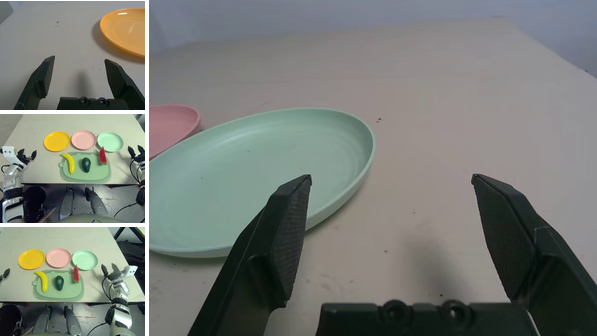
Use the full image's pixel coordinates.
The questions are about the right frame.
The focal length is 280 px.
(1) Roughly how far is the mint plate located at (240,175) from the point at (217,317) in the actual scene in meters?
Solution: 0.197 metres.
(2) depth of the mint plate located at (240,175)
Use meters.
Solution: 0.241 metres.
(3) The point at (319,295) and the point at (382,204): which one is nearer to the camera?
Solution: The point at (319,295).
